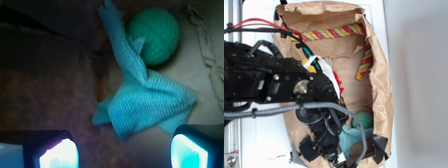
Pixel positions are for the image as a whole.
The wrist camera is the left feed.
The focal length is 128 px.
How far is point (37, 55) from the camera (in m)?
0.09
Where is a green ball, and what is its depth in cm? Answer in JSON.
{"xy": [155, 34], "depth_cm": 8.6}
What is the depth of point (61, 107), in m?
0.10
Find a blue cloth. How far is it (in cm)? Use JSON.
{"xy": [148, 105], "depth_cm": 9.4}
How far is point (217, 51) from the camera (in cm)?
9.4
